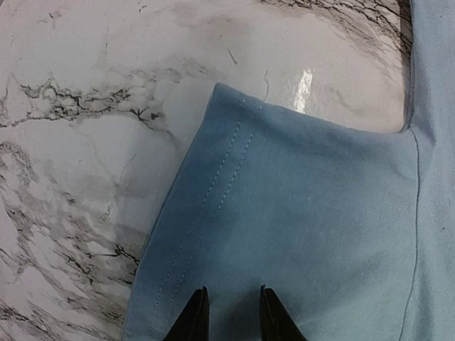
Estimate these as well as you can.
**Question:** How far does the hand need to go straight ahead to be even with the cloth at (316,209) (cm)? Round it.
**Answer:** Around 2 centimetres

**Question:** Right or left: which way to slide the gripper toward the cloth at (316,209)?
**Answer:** Right

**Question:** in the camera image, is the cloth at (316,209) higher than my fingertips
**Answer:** Yes

